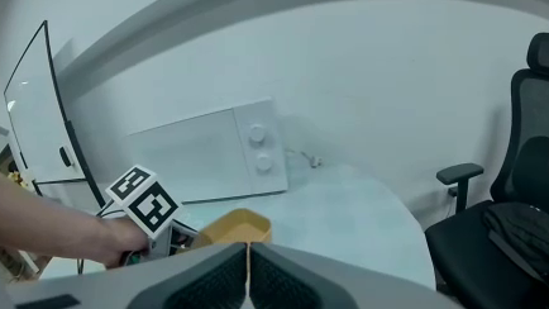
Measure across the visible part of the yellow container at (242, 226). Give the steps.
True span ≈ 13.2 cm
Edge pixels: (203, 229), (269, 224)
Span in the image = sqrt((269 - 203)^2 + (229 - 224)^2) = 66 px
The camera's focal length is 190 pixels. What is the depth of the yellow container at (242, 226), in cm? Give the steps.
Distance from the camera = focal length * true span / span in the image = 190 * 13.2 / 66 = 38.0 cm
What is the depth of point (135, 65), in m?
0.84
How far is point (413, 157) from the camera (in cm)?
70.8
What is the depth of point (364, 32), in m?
0.59
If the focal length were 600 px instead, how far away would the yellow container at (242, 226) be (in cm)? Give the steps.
Distance from the camera = focal length * true span / span in the image = 600 * 13.2 / 66 = 120.0 cm
